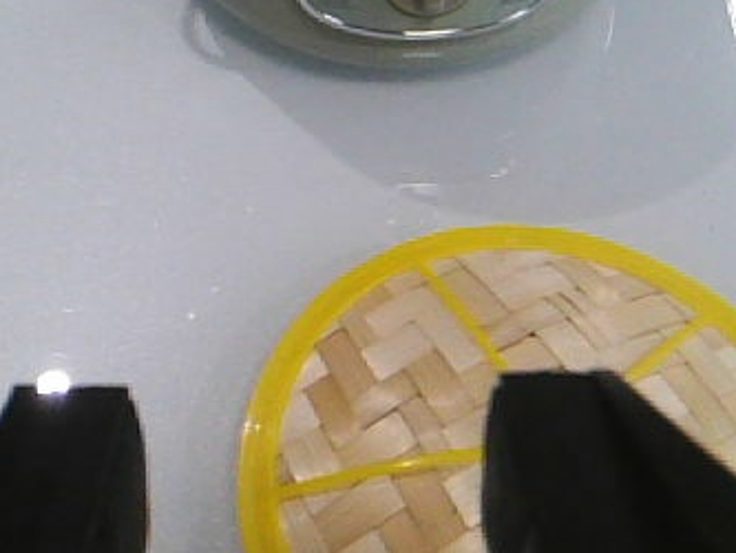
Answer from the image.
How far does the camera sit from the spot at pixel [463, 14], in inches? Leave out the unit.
19.0
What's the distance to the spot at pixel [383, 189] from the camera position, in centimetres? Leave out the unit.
50.7
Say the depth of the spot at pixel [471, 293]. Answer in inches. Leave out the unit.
17.5
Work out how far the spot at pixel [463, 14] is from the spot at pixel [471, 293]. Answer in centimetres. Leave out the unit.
12.9
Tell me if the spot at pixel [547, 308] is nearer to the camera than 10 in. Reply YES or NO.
NO
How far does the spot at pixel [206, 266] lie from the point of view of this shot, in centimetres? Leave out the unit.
47.7
